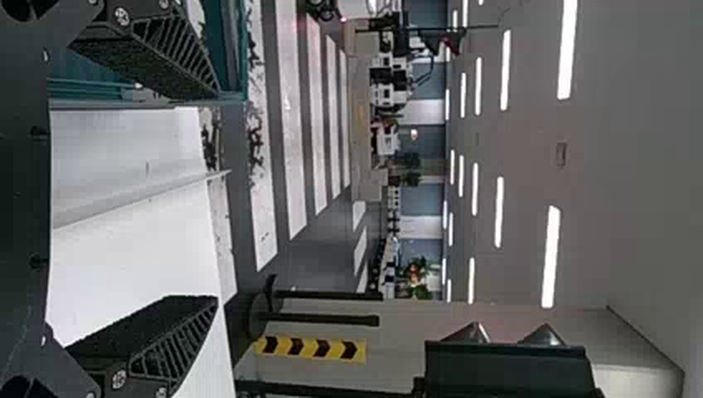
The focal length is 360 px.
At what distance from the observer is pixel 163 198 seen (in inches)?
20.04

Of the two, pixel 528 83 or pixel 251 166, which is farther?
pixel 528 83

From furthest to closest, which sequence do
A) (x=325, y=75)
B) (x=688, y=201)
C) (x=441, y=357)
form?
(x=325, y=75) → (x=688, y=201) → (x=441, y=357)

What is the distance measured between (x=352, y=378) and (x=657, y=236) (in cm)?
224.1

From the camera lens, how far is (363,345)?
2.446 m

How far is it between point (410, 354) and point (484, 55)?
6.837 m

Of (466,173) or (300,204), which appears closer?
(300,204)

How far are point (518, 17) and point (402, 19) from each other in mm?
4373

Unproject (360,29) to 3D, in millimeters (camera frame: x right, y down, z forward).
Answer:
(155, -2941, 6256)

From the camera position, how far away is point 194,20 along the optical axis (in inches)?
71.35

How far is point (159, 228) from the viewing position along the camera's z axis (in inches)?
19.75

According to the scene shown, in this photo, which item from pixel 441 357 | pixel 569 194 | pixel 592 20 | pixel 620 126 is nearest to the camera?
pixel 441 357

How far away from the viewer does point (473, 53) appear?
869.4 centimetres

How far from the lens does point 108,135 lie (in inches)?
16.59

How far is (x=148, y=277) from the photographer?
0.478 m

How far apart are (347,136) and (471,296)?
499.8cm

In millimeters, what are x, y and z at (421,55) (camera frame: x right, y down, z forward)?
(2167, -4381, 11073)

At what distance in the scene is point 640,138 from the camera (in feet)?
8.187

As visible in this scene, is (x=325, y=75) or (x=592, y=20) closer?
(x=592, y=20)

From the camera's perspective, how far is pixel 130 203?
15.69 inches

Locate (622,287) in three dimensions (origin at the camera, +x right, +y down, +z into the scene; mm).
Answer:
(2043, 684, 2687)

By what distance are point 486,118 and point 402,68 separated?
123.35 inches

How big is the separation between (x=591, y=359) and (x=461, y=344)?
3.989 feet
